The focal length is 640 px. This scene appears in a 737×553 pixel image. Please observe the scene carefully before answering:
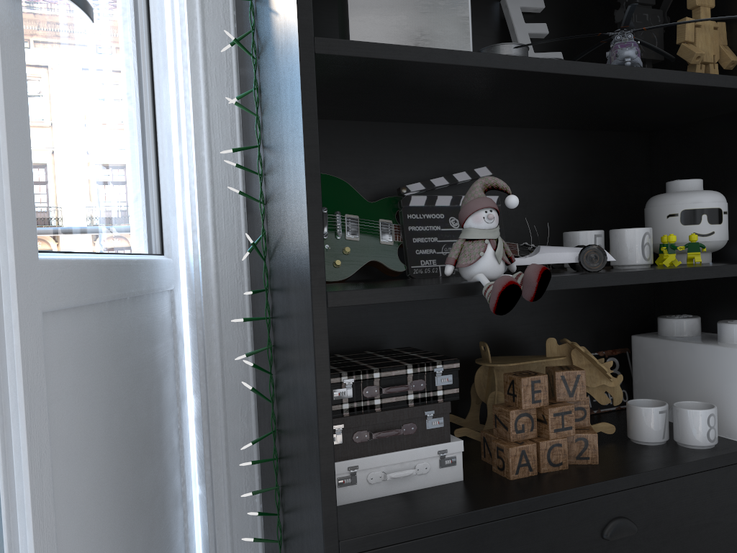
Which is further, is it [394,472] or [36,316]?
[394,472]

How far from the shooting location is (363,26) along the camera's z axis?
0.84 metres

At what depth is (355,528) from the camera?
2.65 feet

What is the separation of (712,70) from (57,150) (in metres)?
1.12

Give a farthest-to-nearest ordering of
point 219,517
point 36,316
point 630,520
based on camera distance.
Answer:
point 219,517
point 630,520
point 36,316

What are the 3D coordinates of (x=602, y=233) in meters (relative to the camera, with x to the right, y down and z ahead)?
(0.39, -0.08, 1.07)

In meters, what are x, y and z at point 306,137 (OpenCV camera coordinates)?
(-0.07, -0.17, 0.75)

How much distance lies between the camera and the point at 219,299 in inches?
42.2

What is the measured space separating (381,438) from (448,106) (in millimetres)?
545

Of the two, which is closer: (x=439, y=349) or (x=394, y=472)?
(x=394, y=472)

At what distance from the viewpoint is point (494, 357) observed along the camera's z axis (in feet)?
3.88

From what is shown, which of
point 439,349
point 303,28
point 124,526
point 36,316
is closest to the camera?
point 36,316

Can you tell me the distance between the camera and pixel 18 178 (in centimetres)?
60

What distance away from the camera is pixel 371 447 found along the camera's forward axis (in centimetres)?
90

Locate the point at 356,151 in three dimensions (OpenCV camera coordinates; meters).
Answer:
(-0.02, -0.23, 1.13)

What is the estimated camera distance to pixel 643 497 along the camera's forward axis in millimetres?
959

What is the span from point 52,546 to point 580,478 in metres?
0.70

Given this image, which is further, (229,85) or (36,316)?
(229,85)

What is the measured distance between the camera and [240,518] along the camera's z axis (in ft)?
3.58

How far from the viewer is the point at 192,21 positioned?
105cm

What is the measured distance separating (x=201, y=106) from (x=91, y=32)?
0.78ft

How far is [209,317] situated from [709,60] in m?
1.02

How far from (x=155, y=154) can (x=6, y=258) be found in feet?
1.83
